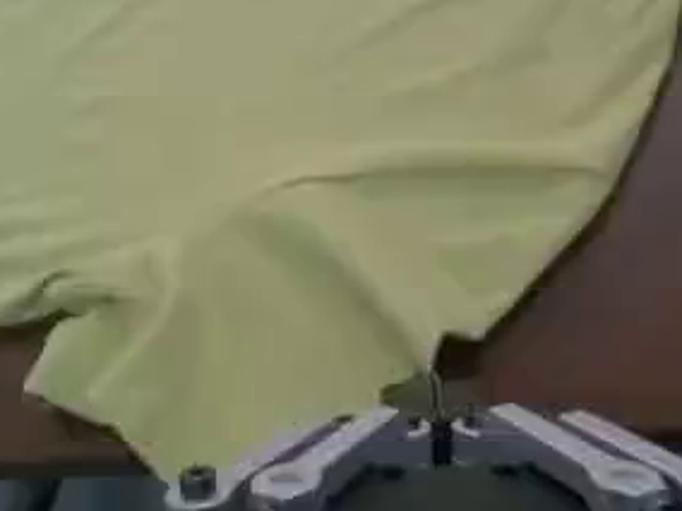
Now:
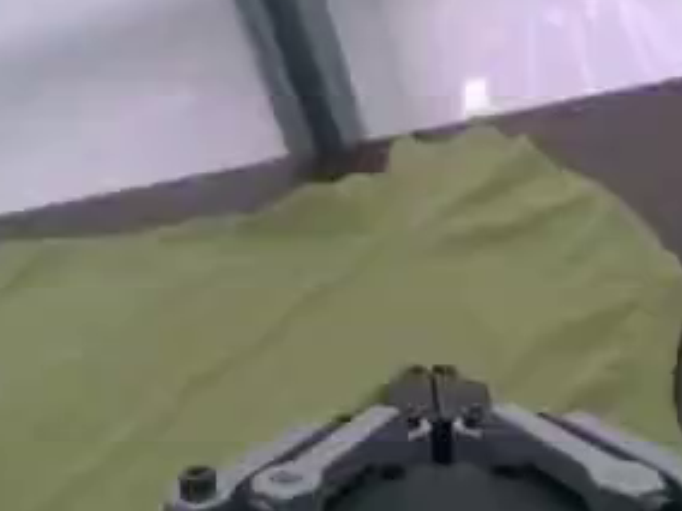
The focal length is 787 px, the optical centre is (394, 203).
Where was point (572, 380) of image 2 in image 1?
out of view
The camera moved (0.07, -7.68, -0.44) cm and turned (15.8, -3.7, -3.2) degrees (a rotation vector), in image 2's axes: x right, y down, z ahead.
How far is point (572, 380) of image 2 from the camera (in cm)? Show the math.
Same point in image 1: out of view, so can't triangulate
Depth by eye ~ 37.0 cm
